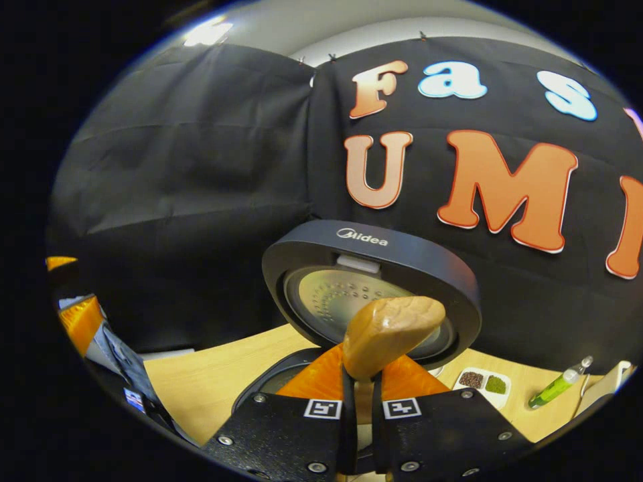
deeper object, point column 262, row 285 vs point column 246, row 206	Point column 262, row 285.
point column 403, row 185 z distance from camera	59.2 centimetres.
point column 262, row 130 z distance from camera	88.9 centimetres.
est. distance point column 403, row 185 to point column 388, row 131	21.5 centimetres.
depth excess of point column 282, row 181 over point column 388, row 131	31.0 centimetres.
